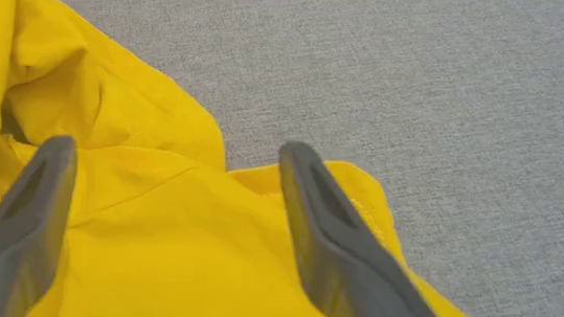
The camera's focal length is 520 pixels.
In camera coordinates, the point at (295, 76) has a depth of 26.2 centimetres.
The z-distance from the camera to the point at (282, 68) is 26.5 centimetres.
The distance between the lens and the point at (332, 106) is 25.4 centimetres.
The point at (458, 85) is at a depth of 27.4 centimetres.
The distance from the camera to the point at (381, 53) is 28.0 centimetres.
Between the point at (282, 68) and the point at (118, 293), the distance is 14.0 centimetres.
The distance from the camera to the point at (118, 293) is 17.5 centimetres.
